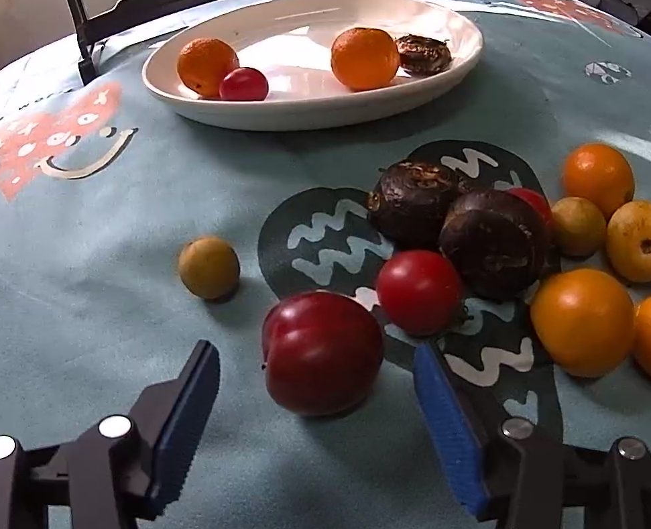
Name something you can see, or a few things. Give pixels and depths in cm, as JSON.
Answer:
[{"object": "dark red plum", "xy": [322, 354], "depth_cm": 11.2}]

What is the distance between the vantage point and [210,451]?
0.409 ft

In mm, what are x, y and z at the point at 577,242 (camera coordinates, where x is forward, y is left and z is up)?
(154, -109, 8)

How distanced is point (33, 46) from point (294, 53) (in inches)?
37.00

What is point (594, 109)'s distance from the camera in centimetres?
23.3

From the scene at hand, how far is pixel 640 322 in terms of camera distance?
0.386ft

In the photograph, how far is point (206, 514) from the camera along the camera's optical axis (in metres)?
0.111

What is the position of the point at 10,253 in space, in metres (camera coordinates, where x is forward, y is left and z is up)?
(0.186, 0.181, 0.003)

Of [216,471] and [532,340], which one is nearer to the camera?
[216,471]

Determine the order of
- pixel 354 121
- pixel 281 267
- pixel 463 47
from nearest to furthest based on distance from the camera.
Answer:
pixel 281 267, pixel 354 121, pixel 463 47

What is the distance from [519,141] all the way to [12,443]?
0.857ft

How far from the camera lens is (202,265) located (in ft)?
0.508

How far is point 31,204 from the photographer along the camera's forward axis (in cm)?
21.3

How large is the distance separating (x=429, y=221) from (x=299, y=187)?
71 millimetres

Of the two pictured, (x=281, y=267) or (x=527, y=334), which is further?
(x=281, y=267)

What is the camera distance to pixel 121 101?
0.289 meters

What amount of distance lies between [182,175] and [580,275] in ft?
0.667

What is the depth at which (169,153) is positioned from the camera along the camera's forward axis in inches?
9.35
